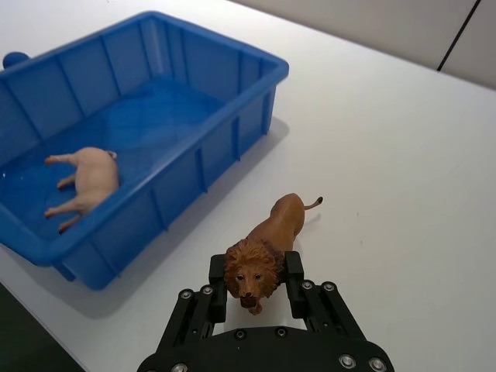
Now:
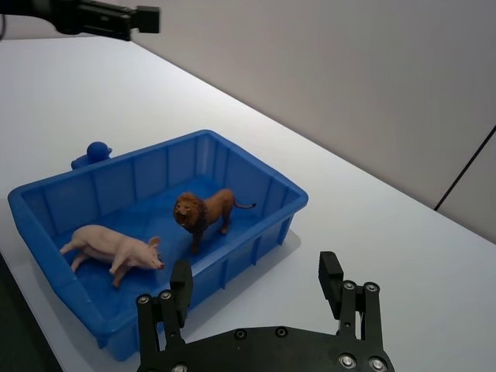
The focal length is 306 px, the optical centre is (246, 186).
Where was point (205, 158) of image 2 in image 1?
[158, 52]
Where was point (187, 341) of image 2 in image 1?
[173, 254]
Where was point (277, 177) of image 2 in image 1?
[246, 50]
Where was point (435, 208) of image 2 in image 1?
[439, 68]
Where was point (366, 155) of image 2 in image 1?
[352, 21]
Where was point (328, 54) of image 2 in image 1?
out of view
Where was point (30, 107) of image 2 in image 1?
out of view
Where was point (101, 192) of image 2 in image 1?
[31, 108]
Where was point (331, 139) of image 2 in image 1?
[308, 12]
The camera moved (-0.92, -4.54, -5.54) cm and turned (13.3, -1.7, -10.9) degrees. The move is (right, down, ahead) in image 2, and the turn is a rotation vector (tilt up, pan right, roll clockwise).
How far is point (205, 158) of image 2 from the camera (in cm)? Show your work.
In image 1: (158, 52)
Lens distortion: small
Without the rotation = (158, 52) rotated by (-13.3, 1.7, 10.9) degrees = (192, 118)
Parallax in y = 118 - 158 = -40 px
Pixels from centre = 118 - 186 = -68 px
Depth = (focal length × move down - pixels from centre × move ahead) / parallax = (306 × (-4.54) - (-68) × (-5.54)) / (-40) = (-1389.24 - 376.72) / (-40) = -1765.96 / (-40) = 44.1 cm
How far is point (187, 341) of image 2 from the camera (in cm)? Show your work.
In image 1: (173, 254)
Lens distortion: small
Without the rotation = (173, 254) rotated by (-13.3, 1.7, 10.9) degrees = (158, 317)
Parallax in x = 158 - 187 = -29 px
Pixels from centre = 158 - 246 = -88 px
Depth = (focal length × move right - pixels from centre × move ahead) / parallax = (306 × (-0.92) - (-88) × (-5.54)) / (-29) = (-281.52 - 487.52) / (-29) = -769.04 / (-29) = 26.5 cm
